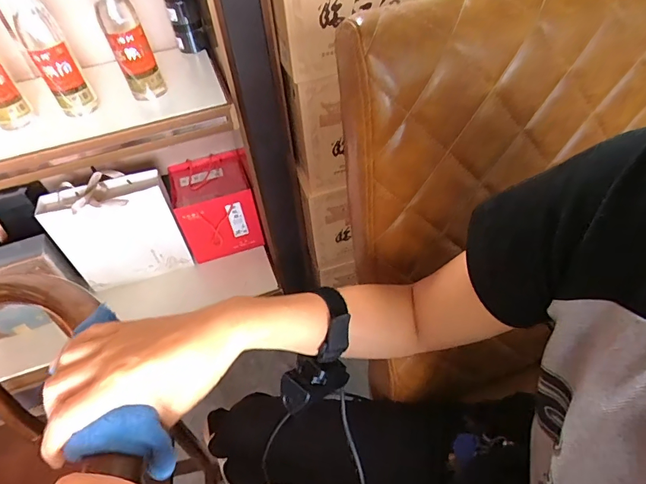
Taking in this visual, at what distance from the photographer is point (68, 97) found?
0.755 meters

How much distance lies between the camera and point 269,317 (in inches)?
12.63

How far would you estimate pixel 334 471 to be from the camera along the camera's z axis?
0.592 m

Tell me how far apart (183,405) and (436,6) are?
0.382 metres

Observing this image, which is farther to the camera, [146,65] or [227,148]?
[227,148]

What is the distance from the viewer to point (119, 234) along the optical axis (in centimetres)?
105.6

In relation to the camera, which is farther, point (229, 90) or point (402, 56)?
point (229, 90)

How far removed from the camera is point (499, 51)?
362 millimetres

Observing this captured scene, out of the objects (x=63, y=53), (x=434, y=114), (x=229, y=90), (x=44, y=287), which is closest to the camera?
(x=434, y=114)

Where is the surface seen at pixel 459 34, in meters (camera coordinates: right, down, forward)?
(0.118, -0.179, 0.347)

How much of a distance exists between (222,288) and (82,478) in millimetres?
1018

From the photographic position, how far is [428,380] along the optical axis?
1.815ft

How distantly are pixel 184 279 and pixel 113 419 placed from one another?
972mm

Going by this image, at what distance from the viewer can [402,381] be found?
0.556m

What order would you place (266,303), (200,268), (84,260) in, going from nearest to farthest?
(266,303) < (84,260) < (200,268)

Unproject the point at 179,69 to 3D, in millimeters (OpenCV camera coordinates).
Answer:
(-344, -413, 968)

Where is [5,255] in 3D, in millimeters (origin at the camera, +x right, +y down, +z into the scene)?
(-837, 37, 1063)

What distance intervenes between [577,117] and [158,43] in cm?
91.3

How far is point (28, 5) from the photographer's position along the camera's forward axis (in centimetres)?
65.4

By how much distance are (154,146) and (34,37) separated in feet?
0.815

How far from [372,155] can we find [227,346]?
8.36 inches

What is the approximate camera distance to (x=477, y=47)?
356 mm

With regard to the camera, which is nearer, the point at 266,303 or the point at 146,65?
the point at 266,303
